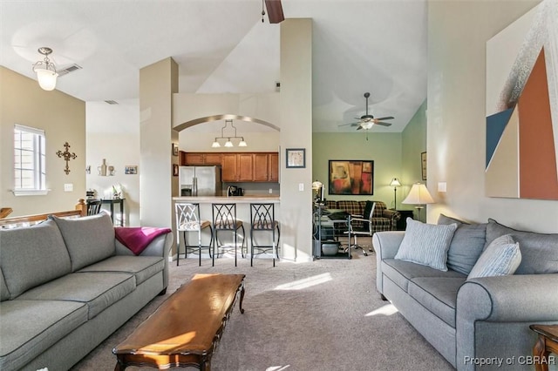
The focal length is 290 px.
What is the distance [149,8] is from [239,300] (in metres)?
3.87

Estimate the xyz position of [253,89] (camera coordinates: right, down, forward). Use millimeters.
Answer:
(-617, -2310, 6848)

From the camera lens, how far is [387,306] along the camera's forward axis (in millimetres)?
2943

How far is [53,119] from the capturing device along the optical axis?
5027mm

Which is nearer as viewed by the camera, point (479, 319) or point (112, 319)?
point (479, 319)

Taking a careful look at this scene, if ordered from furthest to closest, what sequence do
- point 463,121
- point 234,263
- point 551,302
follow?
1. point 234,263
2. point 463,121
3. point 551,302

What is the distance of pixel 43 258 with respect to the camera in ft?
7.42

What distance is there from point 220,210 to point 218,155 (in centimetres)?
380

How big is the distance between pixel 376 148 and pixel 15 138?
8176 millimetres

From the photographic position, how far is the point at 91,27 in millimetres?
3771

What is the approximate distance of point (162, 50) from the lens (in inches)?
184

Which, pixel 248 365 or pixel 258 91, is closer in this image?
pixel 248 365

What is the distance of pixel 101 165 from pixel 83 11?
18.1 ft

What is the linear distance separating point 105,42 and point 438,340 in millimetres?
5251

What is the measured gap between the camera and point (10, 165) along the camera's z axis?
419cm

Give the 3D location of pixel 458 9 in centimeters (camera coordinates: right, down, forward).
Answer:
(214, -211, 341)

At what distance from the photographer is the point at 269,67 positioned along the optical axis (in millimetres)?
6094

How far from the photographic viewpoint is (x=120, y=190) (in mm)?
8039

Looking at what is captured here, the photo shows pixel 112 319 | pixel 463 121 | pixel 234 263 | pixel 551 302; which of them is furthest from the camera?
pixel 234 263

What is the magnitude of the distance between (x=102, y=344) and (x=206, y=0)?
165 inches

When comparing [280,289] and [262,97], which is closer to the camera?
[280,289]

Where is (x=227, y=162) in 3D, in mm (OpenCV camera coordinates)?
(-1448, -656, 8109)

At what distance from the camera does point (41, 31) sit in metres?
3.56
